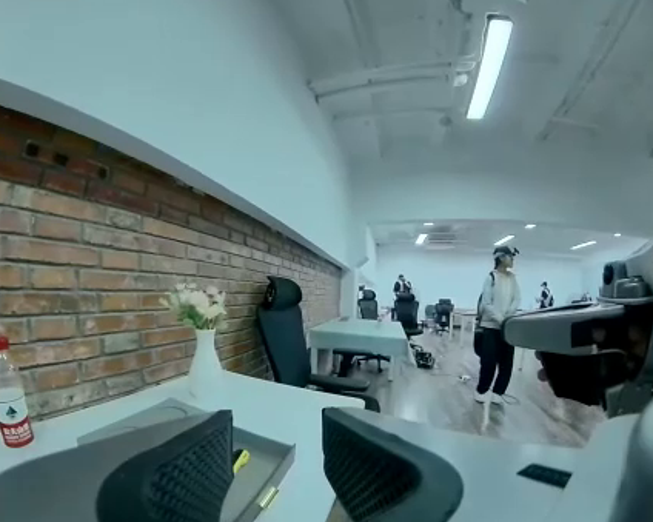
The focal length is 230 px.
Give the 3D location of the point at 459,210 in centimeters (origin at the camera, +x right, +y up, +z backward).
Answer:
(171.0, 67.6, -292.3)

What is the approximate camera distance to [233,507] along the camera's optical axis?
194 mm

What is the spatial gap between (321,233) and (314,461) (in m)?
1.58

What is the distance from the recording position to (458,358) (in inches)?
142.84

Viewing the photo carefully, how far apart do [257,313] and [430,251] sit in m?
5.13

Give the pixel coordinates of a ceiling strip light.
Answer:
(490, 65)

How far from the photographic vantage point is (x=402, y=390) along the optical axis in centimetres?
232.9

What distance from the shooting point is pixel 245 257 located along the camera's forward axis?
41.31 inches

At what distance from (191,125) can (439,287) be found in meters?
5.53

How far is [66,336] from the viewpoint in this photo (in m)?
0.30

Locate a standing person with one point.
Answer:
(498,314)

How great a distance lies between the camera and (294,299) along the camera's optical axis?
1256 mm

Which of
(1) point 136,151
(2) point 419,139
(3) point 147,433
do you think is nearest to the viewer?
(3) point 147,433

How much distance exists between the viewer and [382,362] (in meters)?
3.18

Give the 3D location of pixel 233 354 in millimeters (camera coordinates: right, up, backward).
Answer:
(-402, -411, -907)

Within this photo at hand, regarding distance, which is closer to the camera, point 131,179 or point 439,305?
point 131,179

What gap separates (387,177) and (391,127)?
663 mm

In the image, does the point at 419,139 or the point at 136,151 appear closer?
the point at 136,151

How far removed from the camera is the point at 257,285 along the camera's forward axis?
1146mm
